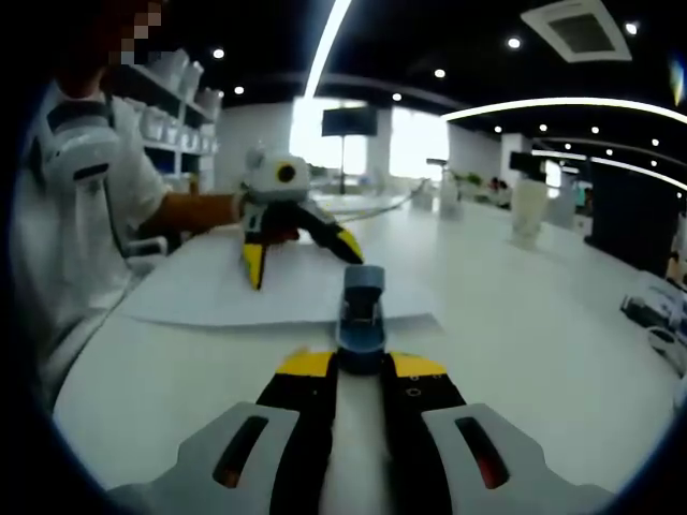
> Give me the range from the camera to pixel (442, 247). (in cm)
34.4 cm
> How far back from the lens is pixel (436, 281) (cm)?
22.9 cm
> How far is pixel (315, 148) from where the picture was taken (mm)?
4348 mm
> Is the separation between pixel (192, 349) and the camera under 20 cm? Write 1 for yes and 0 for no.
1
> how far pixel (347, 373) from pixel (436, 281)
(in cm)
15.1 cm
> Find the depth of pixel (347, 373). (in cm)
11.3 cm
